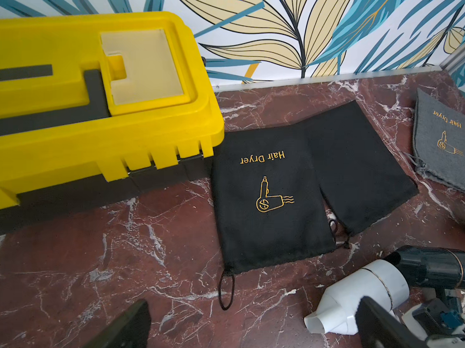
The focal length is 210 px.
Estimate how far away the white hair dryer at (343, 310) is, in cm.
31.0
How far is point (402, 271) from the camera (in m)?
0.346
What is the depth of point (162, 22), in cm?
25.4
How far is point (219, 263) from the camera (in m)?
0.348
